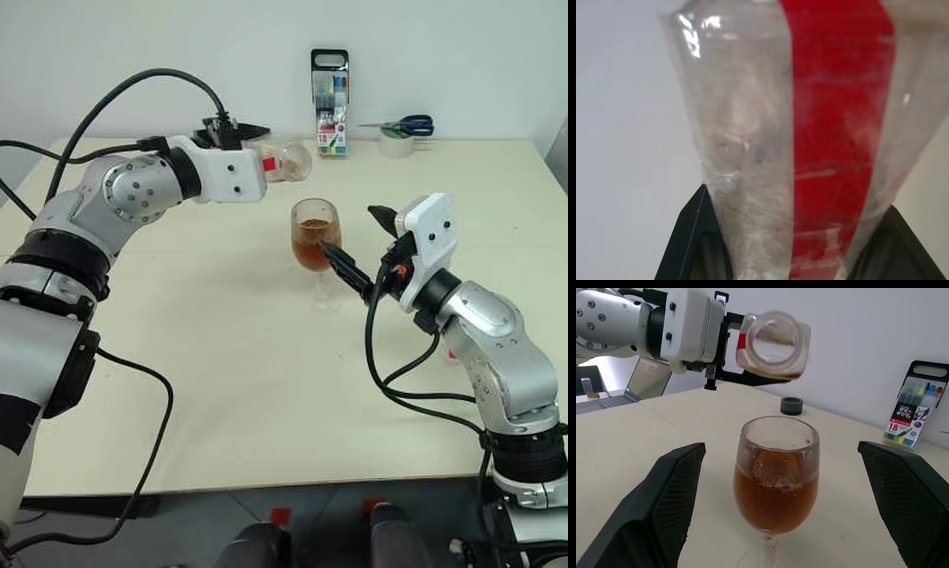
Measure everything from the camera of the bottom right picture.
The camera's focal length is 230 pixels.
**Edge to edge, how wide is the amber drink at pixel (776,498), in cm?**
6.6 cm

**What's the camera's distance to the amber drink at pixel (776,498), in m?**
0.160 m

